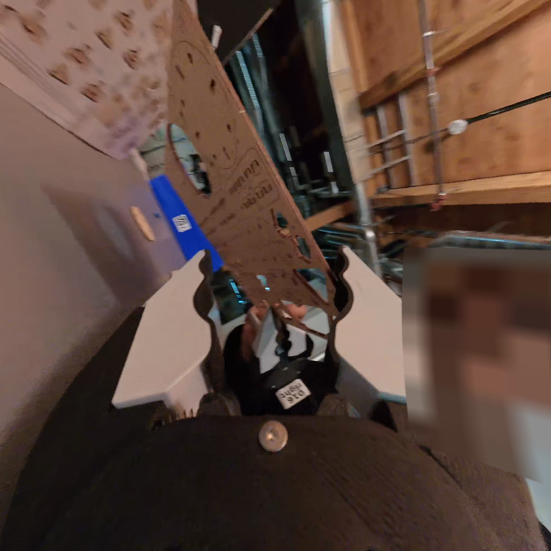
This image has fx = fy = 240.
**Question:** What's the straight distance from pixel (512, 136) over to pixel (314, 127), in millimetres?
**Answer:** about 2775 mm

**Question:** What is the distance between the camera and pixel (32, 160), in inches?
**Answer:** about 5.9 in

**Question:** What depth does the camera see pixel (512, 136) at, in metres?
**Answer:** about 2.026 m

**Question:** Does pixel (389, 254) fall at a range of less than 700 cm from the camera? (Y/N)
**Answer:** Y

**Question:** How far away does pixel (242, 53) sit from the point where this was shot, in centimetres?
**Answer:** about 455.0 cm

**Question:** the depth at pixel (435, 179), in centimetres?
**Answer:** about 279.5 cm

